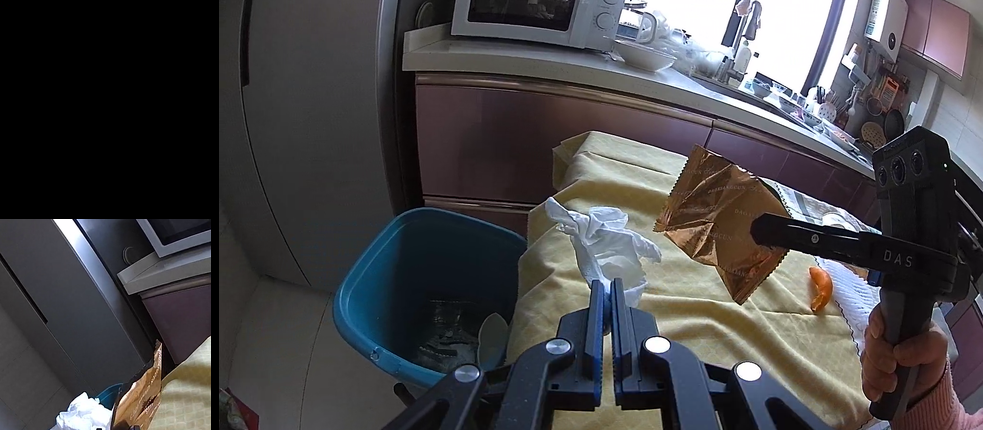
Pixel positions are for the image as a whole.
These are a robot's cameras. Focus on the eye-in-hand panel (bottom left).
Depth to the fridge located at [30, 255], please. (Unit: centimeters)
Approx. 83 cm.
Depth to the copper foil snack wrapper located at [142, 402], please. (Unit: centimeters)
Approx. 12 cm.
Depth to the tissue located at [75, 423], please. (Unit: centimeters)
Approx. 18 cm.
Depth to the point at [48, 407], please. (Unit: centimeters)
Approx. 148 cm.
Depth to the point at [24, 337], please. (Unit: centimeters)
Approx. 147 cm.
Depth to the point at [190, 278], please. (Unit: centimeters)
Approx. 57 cm.
